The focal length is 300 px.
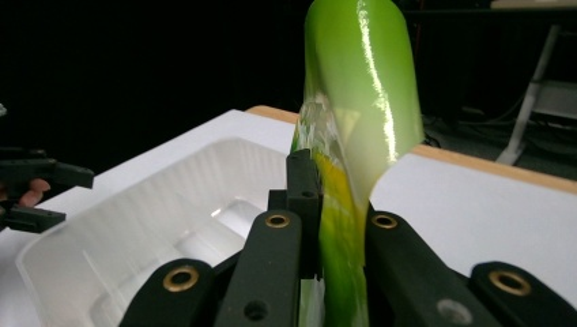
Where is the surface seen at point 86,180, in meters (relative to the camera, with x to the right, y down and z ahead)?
(-0.238, 0.020, 0.347)

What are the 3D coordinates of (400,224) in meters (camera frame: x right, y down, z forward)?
(0.028, 0.015, 0.072)

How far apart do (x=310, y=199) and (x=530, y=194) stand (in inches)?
15.15

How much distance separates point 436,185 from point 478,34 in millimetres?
1266

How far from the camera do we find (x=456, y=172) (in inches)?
15.62

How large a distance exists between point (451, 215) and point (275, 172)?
0.20m

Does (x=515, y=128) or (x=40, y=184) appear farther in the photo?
(x=515, y=128)

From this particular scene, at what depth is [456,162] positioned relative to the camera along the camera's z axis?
1.397 ft

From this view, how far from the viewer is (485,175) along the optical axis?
0.38m

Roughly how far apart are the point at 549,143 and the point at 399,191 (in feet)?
5.37

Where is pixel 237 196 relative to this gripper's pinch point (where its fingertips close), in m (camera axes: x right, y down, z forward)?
(-0.077, 0.039, 0.289)

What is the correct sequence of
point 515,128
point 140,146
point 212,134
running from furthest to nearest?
point 515,128 → point 140,146 → point 212,134

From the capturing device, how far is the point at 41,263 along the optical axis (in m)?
0.25

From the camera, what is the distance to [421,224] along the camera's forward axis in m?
0.33

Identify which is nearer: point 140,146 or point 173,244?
point 173,244

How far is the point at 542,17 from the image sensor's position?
2.554 feet

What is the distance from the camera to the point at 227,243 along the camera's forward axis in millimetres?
297

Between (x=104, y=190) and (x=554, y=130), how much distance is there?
203.7 centimetres

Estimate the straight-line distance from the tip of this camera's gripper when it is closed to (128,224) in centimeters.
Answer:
26.6

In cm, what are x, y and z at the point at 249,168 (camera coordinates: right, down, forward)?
(-4.8, 0.6, 37.0)

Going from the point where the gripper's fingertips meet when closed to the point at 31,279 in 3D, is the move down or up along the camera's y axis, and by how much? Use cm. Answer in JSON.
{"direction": "down", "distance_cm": 8.3}

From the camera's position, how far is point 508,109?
164.0 cm

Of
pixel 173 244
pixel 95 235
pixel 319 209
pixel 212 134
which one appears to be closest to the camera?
pixel 319 209

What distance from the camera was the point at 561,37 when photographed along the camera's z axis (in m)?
1.13

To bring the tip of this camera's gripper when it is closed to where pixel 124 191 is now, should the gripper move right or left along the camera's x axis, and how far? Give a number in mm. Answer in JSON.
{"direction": "left", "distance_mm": 173}

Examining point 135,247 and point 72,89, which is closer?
point 135,247

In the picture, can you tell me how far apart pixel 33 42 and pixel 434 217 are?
3.426ft
